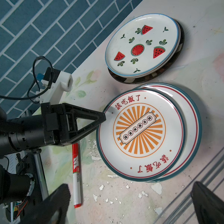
Input: How far does the TCP still need to travel forward to reach the level of the watermelon plate at <140, 46>?
A) 9.4 in
B) 13.5 in
C) 19.4 in
Output: B
Input: What up/down adjustment of the end effector, in its own frame, centers it on the watermelon plate at <140, 46>?
A) 3.7 in up
B) 3.7 in down
Output: A
Input: Relative to the hand, does the watermelon plate at <140, 46> fall on the left or right?
A) left
B) right
Output: B
